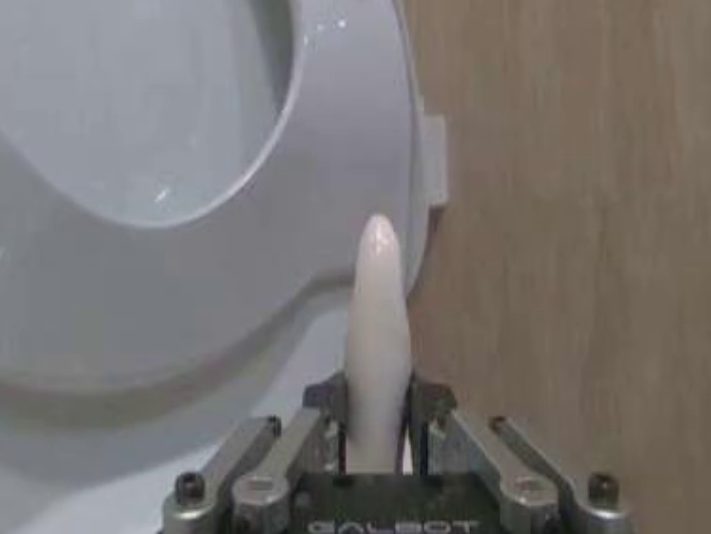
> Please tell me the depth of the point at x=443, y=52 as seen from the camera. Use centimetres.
79 cm.
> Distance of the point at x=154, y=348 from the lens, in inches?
12 in.
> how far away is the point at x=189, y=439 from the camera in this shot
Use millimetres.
353 mm.
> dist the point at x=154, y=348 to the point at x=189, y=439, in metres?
0.06 m.
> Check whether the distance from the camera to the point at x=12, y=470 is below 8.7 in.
No.
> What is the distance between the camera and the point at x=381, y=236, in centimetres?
21 cm.
